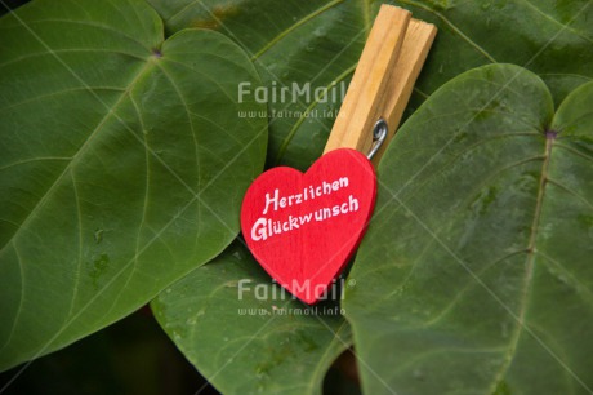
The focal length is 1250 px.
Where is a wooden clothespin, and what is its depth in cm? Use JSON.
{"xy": [342, 176], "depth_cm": 25.8}
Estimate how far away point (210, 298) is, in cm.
26.3
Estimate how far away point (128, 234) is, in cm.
26.8
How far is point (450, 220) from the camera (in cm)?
24.8
